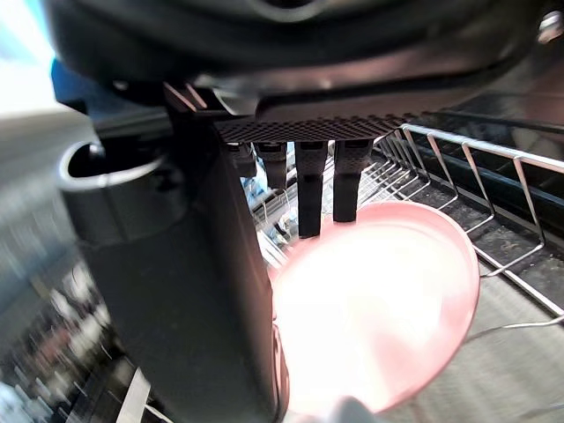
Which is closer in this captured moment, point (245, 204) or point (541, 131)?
point (245, 204)

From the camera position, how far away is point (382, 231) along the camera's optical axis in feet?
0.827

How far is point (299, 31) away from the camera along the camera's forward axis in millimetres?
41

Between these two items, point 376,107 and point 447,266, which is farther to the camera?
point 447,266

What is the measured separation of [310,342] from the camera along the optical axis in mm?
224

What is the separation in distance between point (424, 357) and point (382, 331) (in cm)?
3.4

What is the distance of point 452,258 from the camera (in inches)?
7.61

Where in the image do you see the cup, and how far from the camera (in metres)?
(380, 300), 0.218 metres

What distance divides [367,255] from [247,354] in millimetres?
207

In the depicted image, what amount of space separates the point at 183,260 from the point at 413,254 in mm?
212

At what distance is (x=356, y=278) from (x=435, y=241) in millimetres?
74

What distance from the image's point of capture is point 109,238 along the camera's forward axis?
1.85 inches

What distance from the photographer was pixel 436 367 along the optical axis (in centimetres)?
16.1

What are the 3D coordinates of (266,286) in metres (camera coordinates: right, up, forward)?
(-0.006, -0.022, 0.081)

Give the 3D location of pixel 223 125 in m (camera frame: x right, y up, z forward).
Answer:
(-0.016, 0.022, 0.066)

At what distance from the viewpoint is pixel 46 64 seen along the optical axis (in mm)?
266

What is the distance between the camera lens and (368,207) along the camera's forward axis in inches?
10.37

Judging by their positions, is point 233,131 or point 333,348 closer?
point 233,131
